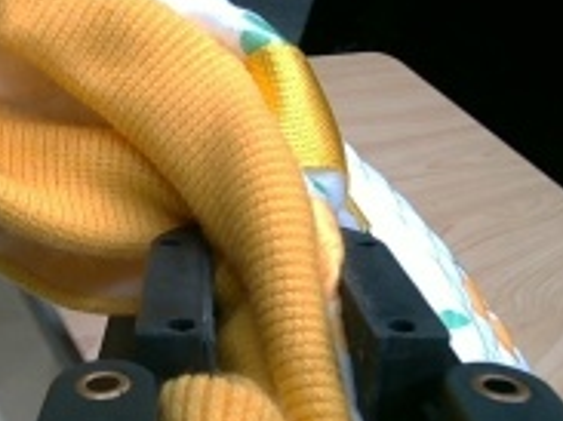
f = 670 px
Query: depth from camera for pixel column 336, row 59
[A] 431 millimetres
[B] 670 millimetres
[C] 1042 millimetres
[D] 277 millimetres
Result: [B] 670 millimetres
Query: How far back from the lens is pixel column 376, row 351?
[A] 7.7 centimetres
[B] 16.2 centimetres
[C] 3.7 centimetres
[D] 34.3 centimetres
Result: [A] 7.7 centimetres
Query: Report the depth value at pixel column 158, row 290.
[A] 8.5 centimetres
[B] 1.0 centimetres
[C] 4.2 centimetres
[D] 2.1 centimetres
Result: [A] 8.5 centimetres
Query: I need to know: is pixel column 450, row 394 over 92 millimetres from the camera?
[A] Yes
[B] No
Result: [B] No
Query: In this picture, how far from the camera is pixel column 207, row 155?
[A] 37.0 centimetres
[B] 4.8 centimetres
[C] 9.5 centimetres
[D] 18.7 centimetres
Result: [C] 9.5 centimetres
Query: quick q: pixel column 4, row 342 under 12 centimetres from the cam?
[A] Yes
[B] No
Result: [B] No
